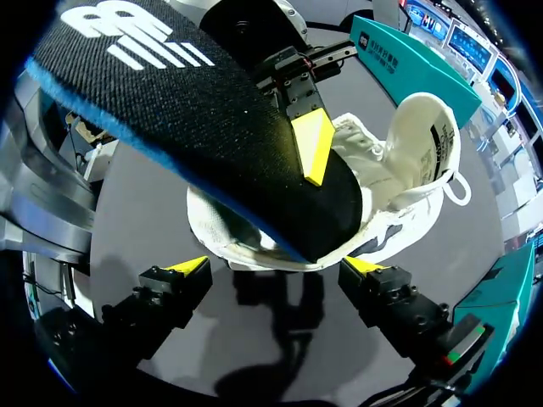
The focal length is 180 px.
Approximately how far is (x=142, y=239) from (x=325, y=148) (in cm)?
24.6

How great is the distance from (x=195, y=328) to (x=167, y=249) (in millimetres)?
103

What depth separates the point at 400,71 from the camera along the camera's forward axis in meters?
0.245

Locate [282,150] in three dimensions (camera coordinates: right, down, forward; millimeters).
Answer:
(3, -20, 79)

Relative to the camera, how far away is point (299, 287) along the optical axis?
17.4 centimetres

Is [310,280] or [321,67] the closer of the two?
[321,67]

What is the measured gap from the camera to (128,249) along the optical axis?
18.4 cm

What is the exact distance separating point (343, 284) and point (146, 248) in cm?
23.2

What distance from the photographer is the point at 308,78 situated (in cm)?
10.3

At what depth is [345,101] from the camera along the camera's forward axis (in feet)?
0.956

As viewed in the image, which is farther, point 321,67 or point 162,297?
point 321,67

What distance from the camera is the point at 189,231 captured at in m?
0.198

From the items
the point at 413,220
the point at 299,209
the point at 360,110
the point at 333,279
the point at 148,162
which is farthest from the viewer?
the point at 360,110

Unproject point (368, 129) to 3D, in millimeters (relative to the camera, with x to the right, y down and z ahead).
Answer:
(159, -112, 263)

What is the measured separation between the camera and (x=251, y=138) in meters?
0.064

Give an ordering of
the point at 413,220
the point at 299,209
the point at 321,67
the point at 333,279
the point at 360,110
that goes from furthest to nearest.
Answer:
the point at 360,110
the point at 333,279
the point at 413,220
the point at 321,67
the point at 299,209

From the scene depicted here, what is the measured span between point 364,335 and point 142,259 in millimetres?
296

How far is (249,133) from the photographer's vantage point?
0.207 feet

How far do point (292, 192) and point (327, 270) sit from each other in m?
0.140

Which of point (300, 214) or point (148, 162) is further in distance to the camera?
point (148, 162)

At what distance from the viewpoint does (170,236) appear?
0.639ft

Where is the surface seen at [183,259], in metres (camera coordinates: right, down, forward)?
(-0.109, 0.076, 0.184)

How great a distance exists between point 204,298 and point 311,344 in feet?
0.429
